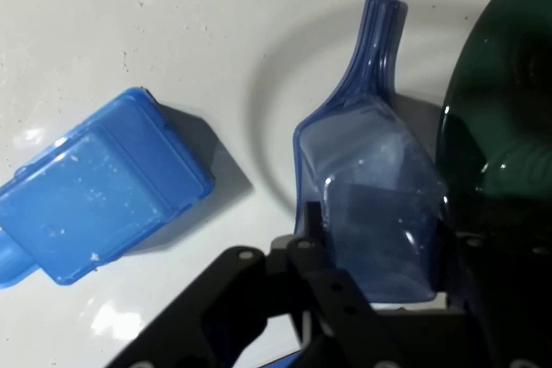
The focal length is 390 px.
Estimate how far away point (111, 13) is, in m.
0.174
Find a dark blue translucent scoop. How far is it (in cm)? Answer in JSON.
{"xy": [367, 162], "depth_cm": 14.9}
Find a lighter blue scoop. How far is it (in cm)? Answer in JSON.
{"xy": [97, 193], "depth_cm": 14.7}
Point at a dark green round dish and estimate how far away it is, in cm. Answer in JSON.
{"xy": [521, 55], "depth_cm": 18.6}
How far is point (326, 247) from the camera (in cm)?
14.1
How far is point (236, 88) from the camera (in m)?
0.188
